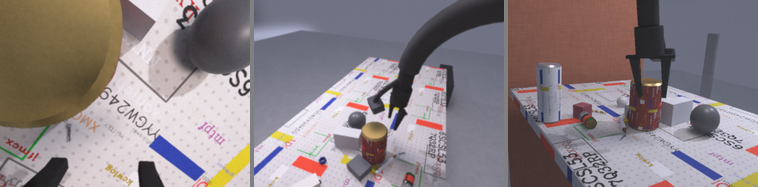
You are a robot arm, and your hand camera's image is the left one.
Do we move right or left to line up with the bolt? left
How far should the hand move laterally to line up with the ball in mm? 89 mm to the right
remaining fingertip advance to the bolt in mm? 80 mm
Camera distance of the ball in mm? 93 mm
